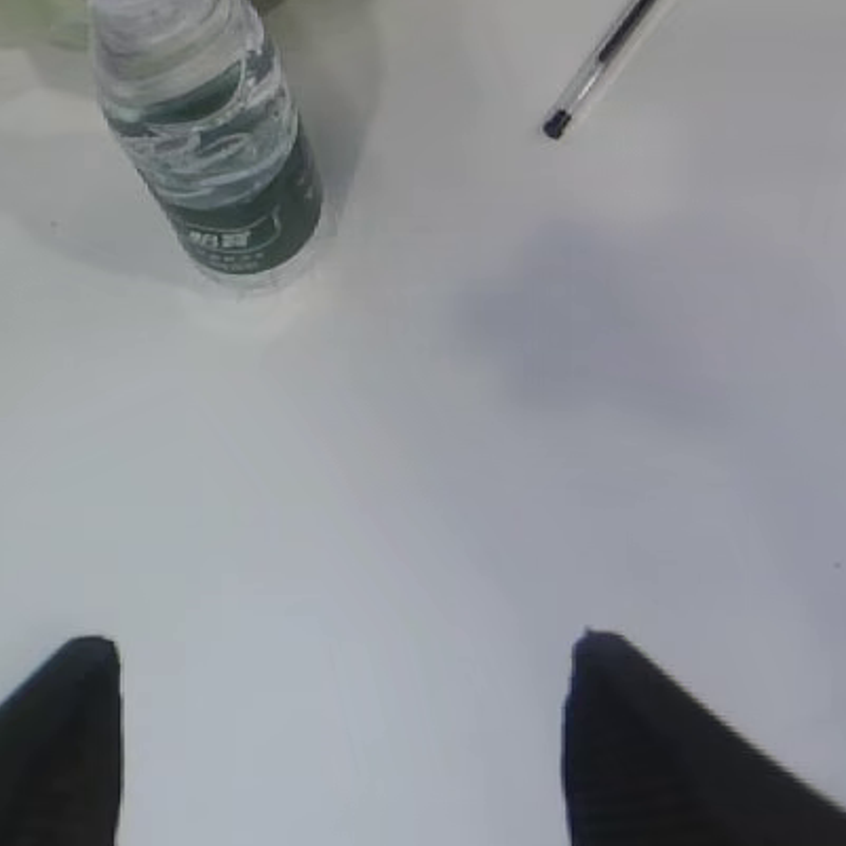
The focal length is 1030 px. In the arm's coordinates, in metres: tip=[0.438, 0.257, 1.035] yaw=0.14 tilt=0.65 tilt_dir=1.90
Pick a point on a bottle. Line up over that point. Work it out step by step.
Bottle: pixel (197, 102)
Going straight down, the gripper lands at: (430, 721)
Error right in the picture ≈ -0.060 m
Error up in the picture ≈ 0.172 m
Picture right, in the arm's axes = (cos(yaw), sin(yaw)) = (cos(0.14), sin(0.14)) = (0.990, 0.140)
Picture up, in the arm's axes = (-sin(yaw), cos(yaw)) = (-0.140, 0.990)
Move = error right * picture right + error up * picture up = -0.060 * (0.990, 0.140) + 0.172 * (-0.140, 0.990) = (-0.083, 0.162) m
New position = tip + move = (0.438, 0.257) + (-0.083, 0.162) = (0.355, 0.419) m
Distance to move = sqrt((-0.083)^2 + 0.162^2) = 0.182 m
Already lined up (within 0.02 m)? 0.182 >= 0.02, so no
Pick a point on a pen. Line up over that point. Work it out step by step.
Pen: pixel (600, 60)
Going straight down, the gripper lands at: (430, 721)
Error right in the picture ≈ 0.073 m
Error up in the picture ≈ 0.264 m
Picture right, in the arm's axes = (cos(yaw), sin(yaw)) = (cos(0.14), sin(0.14)) = (0.990, 0.140)
Picture up, in the arm's axes = (-sin(yaw), cos(yaw)) = (-0.140, 0.990)
Move = error right * picture right + error up * picture up = 0.073 * (0.990, 0.140) + 0.264 * (-0.140, 0.990) = (0.035, 0.272) m
New position = tip + move = (0.438, 0.257) + (0.035, 0.272) = (0.473, 0.529) m
Distance to move = sqrt(0.035^2 + 0.272^2) = 0.274 m
Already lined up (within 0.02 m)? 0.274 >= 0.02, so no
